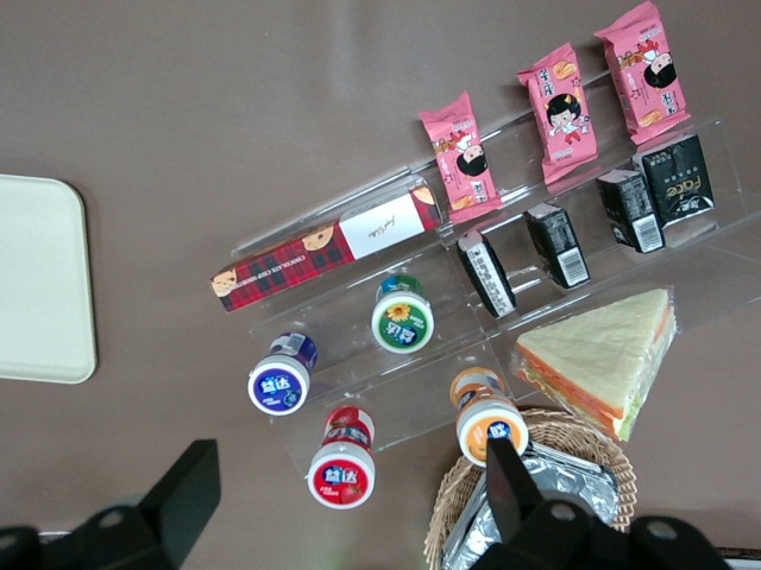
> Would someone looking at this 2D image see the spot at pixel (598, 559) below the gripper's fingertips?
Yep.
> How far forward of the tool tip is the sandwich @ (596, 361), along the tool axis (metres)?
0.199 metres from the fingertips.
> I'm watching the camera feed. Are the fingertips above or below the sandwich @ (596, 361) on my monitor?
In the photo, the fingertips are below the sandwich @ (596, 361).
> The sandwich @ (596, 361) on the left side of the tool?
nope
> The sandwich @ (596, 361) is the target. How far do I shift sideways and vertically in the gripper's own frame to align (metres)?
You'd move 0.173 metres right and 0.032 metres down.
